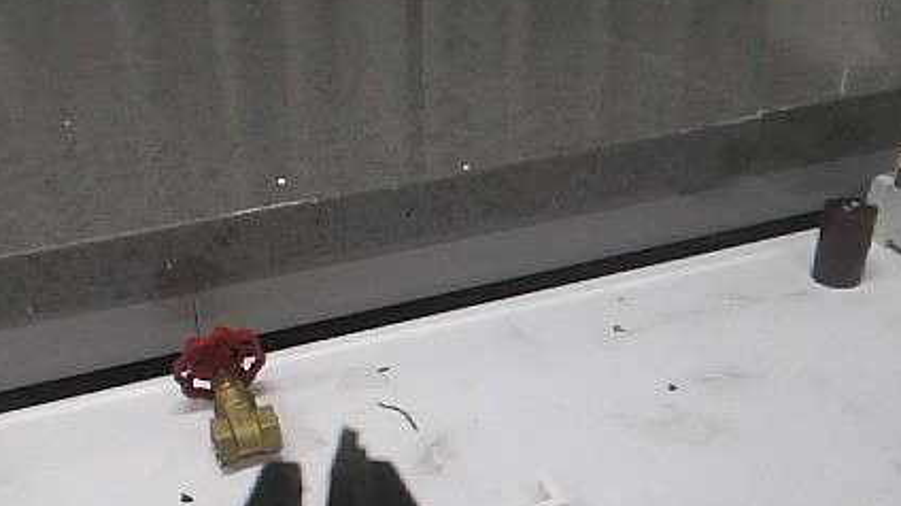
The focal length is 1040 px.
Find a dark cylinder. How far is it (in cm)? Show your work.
Pixel: (848, 217)
Opposite edges: (834, 288), (852, 198)
Apparent span = sqrt((852 - 834)^2 + (288 - 198)^2) = 92 px
Physical span ≈ 5.7 cm
Distance = focal length * physical span / apparent span = 1040 * 5.7 / 92 = 64.4 cm
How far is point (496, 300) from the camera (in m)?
0.673
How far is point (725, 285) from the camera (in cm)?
67.1
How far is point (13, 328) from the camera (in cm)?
58.1
